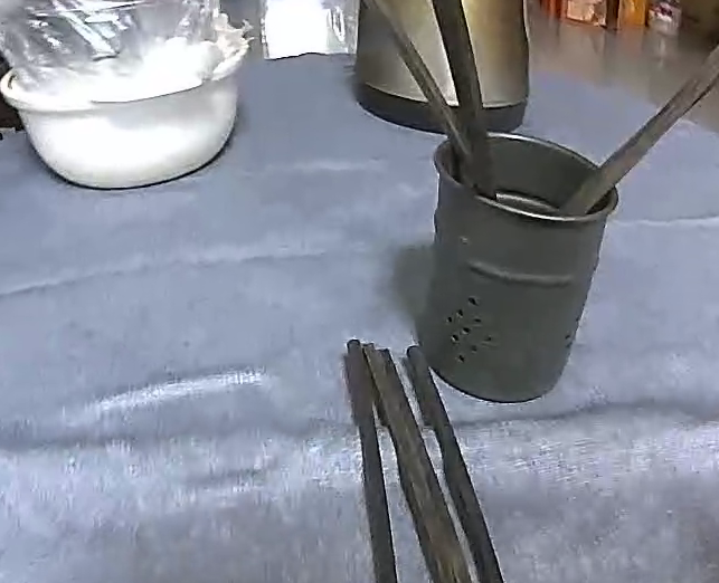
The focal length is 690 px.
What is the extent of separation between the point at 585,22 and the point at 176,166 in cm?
401.2

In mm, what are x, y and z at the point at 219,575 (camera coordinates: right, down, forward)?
(-48, 103, 230)

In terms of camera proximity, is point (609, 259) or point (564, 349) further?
point (609, 259)

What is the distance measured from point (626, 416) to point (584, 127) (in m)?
0.381

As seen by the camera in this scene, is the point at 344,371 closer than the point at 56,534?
No

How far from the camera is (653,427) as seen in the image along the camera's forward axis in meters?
0.312

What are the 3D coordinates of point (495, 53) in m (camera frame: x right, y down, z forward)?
(0.122, -0.199, 0.543)

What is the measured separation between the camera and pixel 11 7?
394 mm

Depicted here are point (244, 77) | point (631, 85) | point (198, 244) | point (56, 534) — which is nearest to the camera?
point (56, 534)

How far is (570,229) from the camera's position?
0.261 m

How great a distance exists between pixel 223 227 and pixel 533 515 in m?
0.261

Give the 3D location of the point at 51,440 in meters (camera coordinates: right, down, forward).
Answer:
(-0.134, 0.064, 0.275)

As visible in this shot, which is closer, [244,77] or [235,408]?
[235,408]

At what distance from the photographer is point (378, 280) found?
0.388 metres

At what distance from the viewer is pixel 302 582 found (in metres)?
0.231

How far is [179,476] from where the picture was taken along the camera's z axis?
0.869 feet

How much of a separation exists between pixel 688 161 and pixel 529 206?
0.367 metres

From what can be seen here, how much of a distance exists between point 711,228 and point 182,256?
0.396 metres

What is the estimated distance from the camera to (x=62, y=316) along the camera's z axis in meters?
0.346

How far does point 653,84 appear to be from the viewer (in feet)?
9.692

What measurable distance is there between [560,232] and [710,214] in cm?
32.8

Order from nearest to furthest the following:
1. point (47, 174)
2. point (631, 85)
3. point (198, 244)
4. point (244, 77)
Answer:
point (198, 244), point (47, 174), point (244, 77), point (631, 85)

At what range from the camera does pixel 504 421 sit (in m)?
0.306
